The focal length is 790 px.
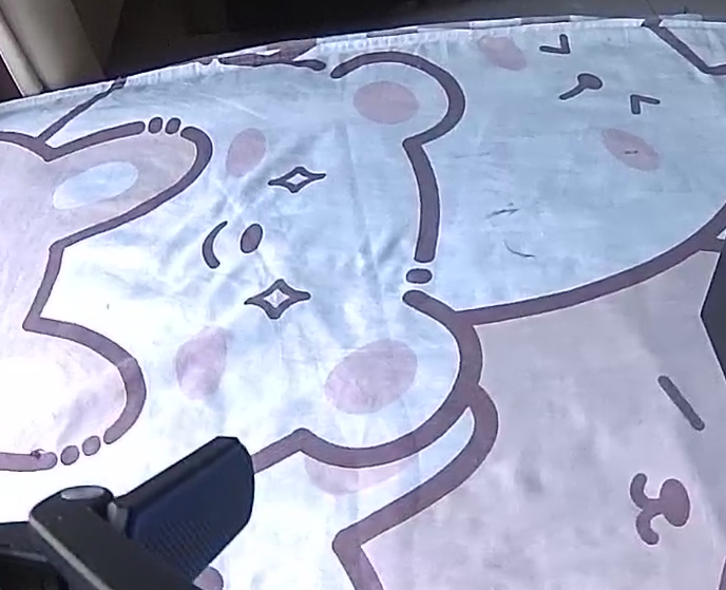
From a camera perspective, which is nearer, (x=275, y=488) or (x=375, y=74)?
(x=275, y=488)

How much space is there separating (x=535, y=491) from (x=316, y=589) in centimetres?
11.3

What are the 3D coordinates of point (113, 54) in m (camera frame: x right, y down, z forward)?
(-0.324, -0.294, 0.931)

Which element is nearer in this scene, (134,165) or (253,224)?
(253,224)

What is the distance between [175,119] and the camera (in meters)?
0.57

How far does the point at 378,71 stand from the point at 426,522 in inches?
13.90

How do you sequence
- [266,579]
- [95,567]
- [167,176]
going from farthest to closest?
[167,176] → [266,579] → [95,567]

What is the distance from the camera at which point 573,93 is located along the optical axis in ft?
1.79

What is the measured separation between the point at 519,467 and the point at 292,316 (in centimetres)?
15.4

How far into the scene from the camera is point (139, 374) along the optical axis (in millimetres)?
434

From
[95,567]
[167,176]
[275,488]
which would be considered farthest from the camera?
[167,176]

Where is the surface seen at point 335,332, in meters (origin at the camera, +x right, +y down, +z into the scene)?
(-0.016, 0.021, 0.433)

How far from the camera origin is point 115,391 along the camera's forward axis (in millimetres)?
429

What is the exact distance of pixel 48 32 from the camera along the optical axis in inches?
23.53

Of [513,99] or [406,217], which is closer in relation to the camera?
[406,217]

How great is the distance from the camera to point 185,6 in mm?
942

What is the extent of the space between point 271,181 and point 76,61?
262 millimetres

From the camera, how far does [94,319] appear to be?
18.29 inches

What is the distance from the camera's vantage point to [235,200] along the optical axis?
51.2cm

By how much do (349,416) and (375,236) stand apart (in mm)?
124

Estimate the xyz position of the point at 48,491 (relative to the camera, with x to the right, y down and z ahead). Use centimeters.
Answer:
(-17.3, 10.5, 39.5)

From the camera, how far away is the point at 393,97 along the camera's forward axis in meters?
0.56

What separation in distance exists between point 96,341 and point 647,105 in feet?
1.33
